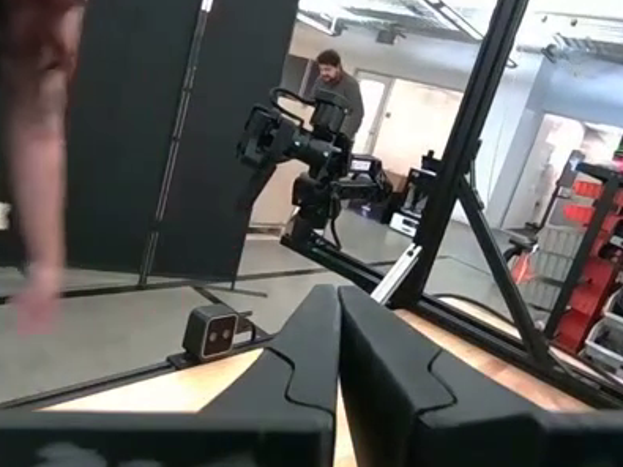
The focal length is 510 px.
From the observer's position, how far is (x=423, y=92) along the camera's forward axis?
520.7 cm

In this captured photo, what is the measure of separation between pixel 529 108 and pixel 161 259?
3.985 meters

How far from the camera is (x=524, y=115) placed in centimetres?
510.8

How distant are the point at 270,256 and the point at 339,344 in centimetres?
374.0

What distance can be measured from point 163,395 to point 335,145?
0.606 meters

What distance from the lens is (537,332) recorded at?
2.444 ft

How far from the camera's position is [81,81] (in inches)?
88.39

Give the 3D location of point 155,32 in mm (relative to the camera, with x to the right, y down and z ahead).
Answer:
(-744, -957, 2362)

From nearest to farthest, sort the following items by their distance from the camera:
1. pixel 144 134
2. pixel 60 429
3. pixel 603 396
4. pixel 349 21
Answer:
1. pixel 60 429
2. pixel 603 396
3. pixel 144 134
4. pixel 349 21

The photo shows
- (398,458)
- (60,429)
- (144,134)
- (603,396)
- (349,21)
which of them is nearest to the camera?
(60,429)

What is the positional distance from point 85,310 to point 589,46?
4.903 metres

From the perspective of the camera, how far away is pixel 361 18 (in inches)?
205.73

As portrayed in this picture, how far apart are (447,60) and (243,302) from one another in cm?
349.7

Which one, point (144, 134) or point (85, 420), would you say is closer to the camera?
point (85, 420)

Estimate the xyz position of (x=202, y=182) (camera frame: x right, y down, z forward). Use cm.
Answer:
(-60.6, -28.5, 280.5)

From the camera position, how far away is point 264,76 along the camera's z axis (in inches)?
109.77

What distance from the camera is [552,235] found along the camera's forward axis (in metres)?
2.764

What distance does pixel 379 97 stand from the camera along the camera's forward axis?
209.93 inches

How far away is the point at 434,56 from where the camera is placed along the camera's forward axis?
511.2cm

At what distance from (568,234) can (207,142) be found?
192.2cm

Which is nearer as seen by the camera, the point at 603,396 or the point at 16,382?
the point at 603,396

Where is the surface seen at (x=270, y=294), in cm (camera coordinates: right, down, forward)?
(-25.3, 36.5, 310.4)

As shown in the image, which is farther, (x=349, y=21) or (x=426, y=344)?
(x=349, y=21)
